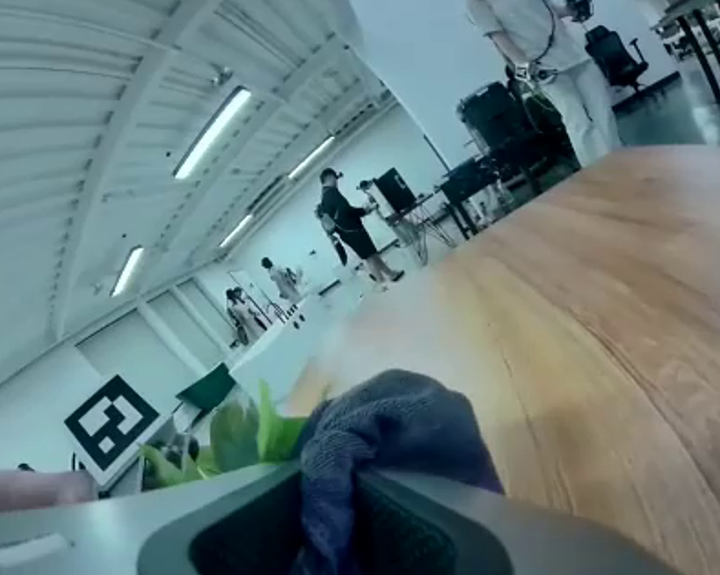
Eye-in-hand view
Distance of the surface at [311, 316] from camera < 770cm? Yep.
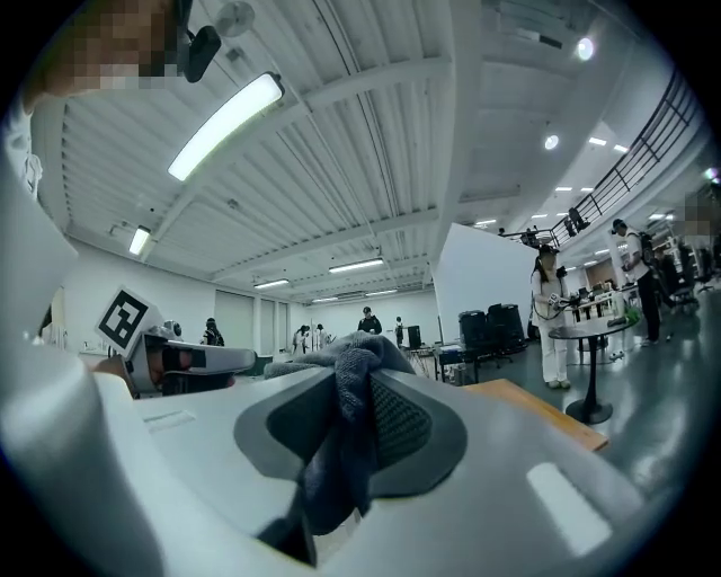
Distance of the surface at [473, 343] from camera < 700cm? Yep.
